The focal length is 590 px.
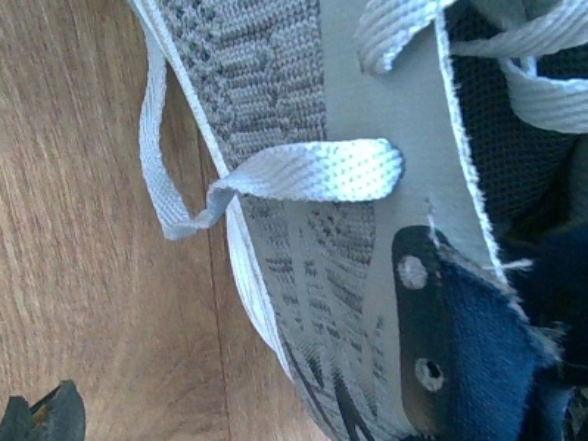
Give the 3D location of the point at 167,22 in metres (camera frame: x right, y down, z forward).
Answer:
(-0.024, -0.037, 0.113)

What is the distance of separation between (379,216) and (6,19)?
4.46 inches

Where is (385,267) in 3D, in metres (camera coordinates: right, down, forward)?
(0.013, 0.007, 0.084)

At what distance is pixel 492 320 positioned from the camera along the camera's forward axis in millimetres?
73

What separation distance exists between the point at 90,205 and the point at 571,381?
5.43 inches

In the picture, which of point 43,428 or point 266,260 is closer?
point 43,428

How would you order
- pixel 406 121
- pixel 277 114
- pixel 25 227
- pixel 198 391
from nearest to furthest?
pixel 406 121
pixel 277 114
pixel 25 227
pixel 198 391

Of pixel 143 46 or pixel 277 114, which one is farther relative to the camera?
pixel 143 46

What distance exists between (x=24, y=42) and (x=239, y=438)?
185 millimetres

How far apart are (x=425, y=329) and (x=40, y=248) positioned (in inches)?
5.48

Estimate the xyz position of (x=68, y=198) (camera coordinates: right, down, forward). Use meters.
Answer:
(-0.067, -0.007, 0.173)

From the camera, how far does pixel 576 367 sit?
0.089 meters

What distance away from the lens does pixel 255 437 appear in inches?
10.24

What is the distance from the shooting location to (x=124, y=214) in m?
0.180

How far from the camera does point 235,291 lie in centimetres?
20.9

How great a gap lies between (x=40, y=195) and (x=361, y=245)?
118mm

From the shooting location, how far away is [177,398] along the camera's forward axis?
232mm

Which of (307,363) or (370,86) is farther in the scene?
(307,363)

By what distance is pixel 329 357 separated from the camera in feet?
0.404

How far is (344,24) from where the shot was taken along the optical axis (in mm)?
79

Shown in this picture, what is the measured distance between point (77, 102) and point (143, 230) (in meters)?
0.045

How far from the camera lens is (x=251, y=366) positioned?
0.233m

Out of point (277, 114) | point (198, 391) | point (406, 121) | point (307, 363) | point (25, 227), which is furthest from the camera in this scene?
point (198, 391)
